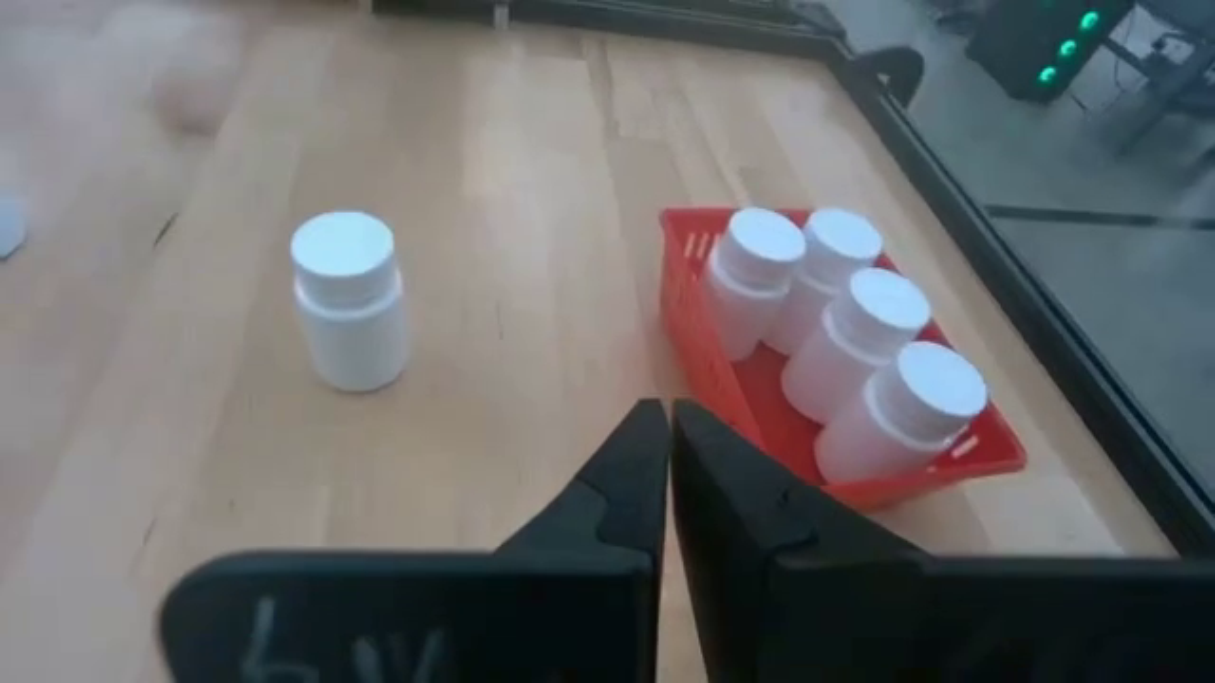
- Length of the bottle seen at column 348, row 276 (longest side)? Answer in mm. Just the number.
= 76
